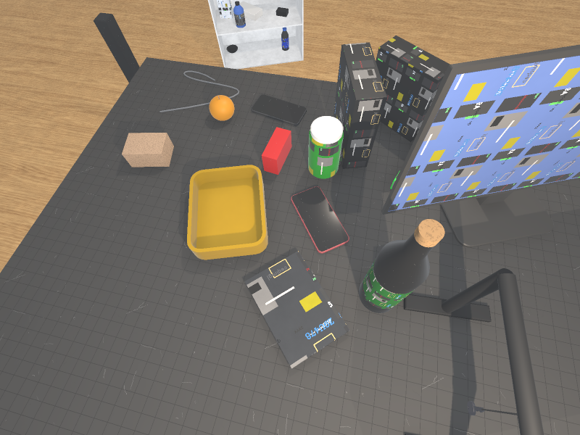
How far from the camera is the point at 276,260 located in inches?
26.80

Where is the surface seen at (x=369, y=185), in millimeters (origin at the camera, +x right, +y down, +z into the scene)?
(191, -76, 762)

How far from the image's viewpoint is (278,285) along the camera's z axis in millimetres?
640

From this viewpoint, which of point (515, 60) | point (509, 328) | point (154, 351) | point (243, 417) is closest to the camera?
point (515, 60)

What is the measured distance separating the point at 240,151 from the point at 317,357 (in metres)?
0.526

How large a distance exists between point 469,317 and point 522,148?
31.7cm

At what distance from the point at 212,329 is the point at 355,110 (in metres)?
0.512

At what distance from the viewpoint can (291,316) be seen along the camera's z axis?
2.003 ft

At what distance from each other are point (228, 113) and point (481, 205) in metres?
0.661

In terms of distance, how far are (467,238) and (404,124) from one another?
0.319 m

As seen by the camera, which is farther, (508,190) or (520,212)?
(520,212)

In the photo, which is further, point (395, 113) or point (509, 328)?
point (395, 113)

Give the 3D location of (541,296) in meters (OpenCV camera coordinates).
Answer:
(0.500, 0.158, 0.627)

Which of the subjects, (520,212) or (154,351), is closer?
(154,351)

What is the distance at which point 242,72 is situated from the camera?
969 mm

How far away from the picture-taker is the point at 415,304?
0.617 m

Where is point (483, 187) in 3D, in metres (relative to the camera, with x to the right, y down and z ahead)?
(0.377, -0.059, 0.616)

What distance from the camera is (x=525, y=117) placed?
445 millimetres

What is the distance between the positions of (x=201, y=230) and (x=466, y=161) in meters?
0.543

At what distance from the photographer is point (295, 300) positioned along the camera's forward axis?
24.58 inches

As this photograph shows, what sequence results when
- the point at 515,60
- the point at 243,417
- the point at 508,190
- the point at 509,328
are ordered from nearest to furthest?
the point at 515,60 → the point at 509,328 → the point at 243,417 → the point at 508,190

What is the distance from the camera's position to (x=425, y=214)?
2.365 ft

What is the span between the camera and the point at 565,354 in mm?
578
